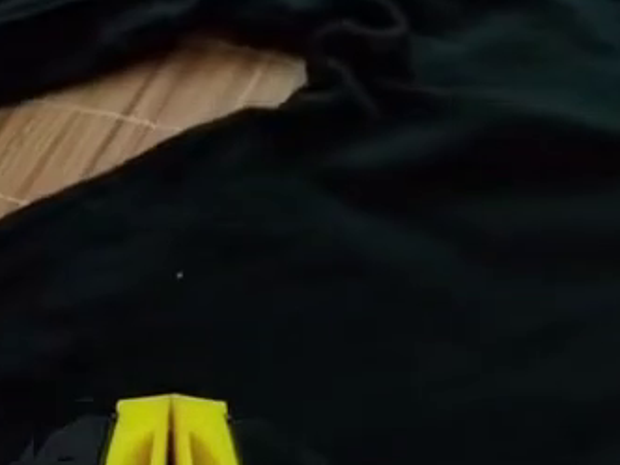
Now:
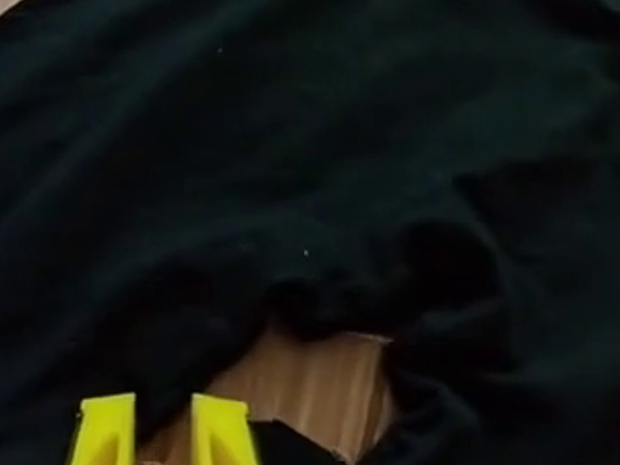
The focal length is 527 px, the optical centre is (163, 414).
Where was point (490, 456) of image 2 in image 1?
[430, 43]
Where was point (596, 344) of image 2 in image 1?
[525, 10]
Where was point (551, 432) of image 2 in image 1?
[485, 41]
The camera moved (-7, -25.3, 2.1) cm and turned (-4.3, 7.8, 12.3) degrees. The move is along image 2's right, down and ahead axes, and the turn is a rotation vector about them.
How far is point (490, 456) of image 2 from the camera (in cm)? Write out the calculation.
In image 1: (430, 43)
Lens distortion: too large to triangulate
Depth by eye ≈ 19.4 cm
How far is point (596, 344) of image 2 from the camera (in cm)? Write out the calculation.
In image 1: (525, 10)
Lens distortion: too large to triangulate
Depth by eye ≈ 18.9 cm
